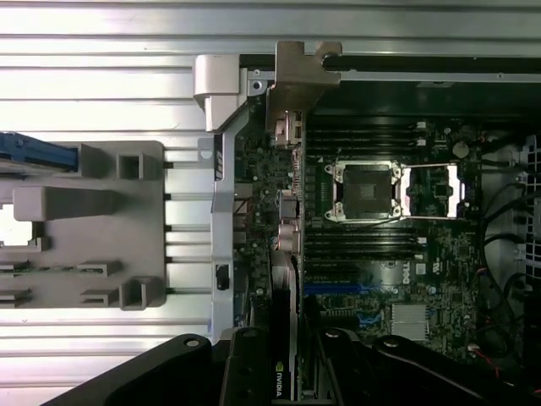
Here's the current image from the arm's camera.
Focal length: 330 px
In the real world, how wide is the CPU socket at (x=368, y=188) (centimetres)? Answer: 9 cm.
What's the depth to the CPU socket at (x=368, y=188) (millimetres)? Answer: 401 mm.
